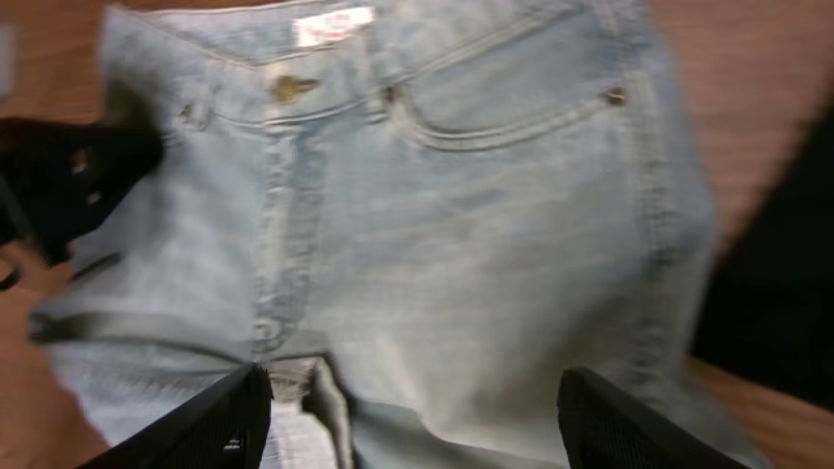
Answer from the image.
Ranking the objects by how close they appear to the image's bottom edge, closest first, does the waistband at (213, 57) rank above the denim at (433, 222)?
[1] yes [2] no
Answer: [2]
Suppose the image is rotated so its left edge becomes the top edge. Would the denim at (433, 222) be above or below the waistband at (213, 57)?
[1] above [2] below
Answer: [2]
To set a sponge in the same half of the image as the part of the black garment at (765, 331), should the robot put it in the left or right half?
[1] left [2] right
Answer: [2]
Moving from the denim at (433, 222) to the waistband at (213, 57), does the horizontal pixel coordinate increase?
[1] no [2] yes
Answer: [1]
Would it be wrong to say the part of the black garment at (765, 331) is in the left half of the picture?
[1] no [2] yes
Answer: [2]
